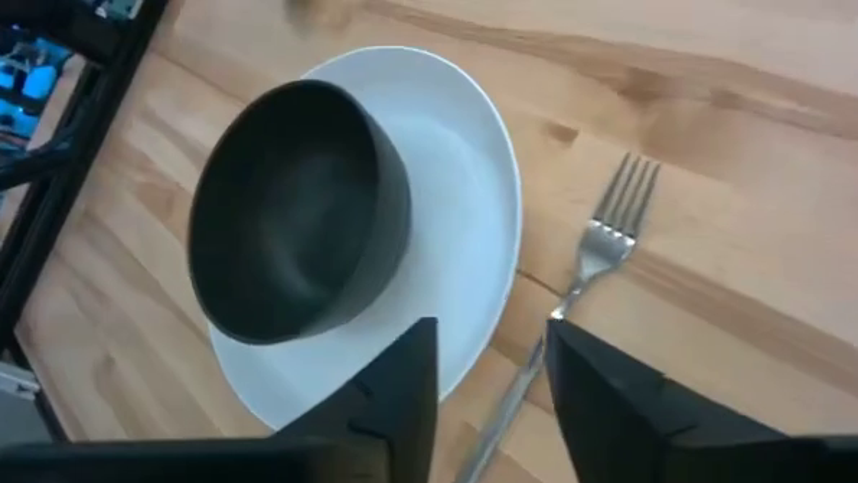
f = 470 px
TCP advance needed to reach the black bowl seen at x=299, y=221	21 cm.
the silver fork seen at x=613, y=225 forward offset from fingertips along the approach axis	15 cm.
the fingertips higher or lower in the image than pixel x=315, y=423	Higher.
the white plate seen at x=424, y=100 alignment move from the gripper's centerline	Left: 3 cm, up: 4 cm.
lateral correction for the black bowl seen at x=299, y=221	Left.
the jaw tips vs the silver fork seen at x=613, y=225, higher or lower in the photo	Lower.
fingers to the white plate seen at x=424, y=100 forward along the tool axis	24 cm.
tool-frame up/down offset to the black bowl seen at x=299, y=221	Down: 3 cm.
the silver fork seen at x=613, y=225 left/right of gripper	Right.
